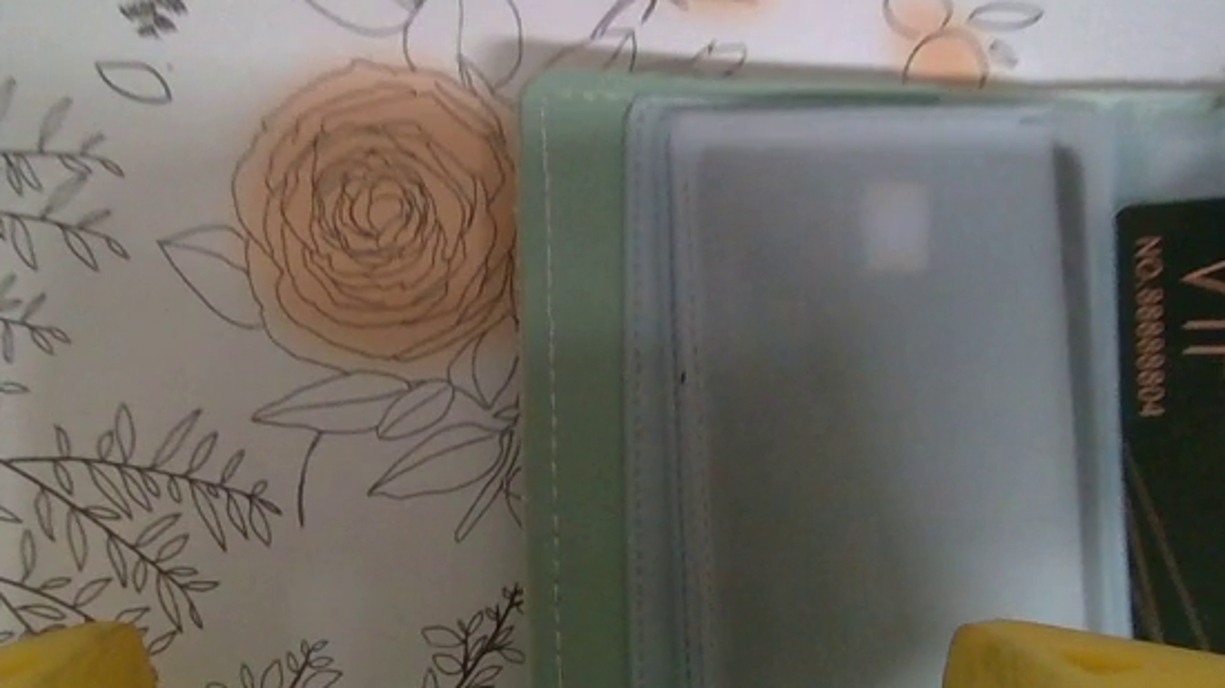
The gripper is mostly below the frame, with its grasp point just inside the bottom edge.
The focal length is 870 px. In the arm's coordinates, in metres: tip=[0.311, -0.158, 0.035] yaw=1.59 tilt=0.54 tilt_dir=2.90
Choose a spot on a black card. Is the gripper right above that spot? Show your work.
Black card: at (1199, 430)
Going straight down, the gripper lands at: (560, 619)
Error right in the picture ≈ 0.088 m
Error up in the picture ≈ 0.022 m
Picture right, in the arm's axes = (cos(yaw), sin(yaw)) = (cos(1.59), sin(1.59)) = (-0.019, 1.000)
Picture up, in the arm's axes = (-sin(yaw), cos(yaw)) = (-1.000, -0.019)
Move = error right × picture right + error up × picture up = 0.088 × (-0.019, 1.000) + 0.022 × (-1.000, -0.019) = (-0.024, 0.088) m
New position = tip + move = (0.311, -0.158) + (-0.024, 0.088) = (0.287, -0.070) m
Distance to move = √((-0.024)² + 0.088²) = 0.091 m
Lined up (within 0.02 m)? 0.091 ≥ 0.02, so no
